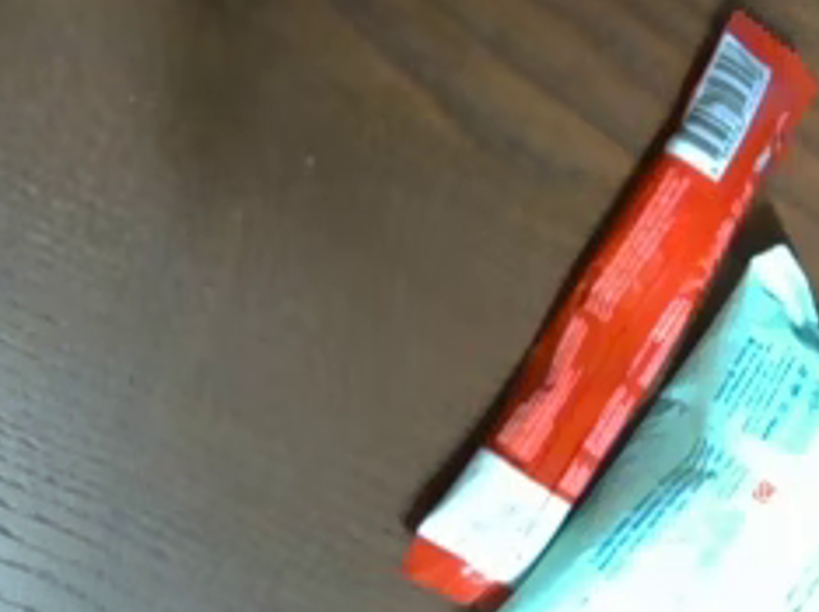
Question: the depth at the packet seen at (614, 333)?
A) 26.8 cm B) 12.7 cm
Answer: A) 26.8 cm

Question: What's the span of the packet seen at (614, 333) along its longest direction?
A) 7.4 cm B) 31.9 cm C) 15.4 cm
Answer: C) 15.4 cm

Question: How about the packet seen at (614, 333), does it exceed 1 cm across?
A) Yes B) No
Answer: A) Yes

